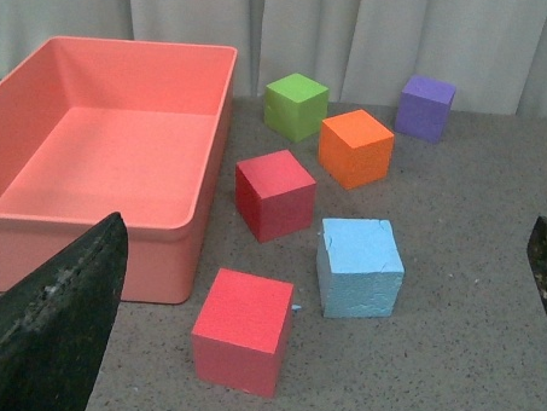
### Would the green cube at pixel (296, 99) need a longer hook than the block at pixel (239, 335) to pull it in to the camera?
yes

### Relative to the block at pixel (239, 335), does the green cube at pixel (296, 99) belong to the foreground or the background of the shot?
the background

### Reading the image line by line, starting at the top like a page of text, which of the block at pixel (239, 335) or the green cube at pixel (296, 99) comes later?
the block

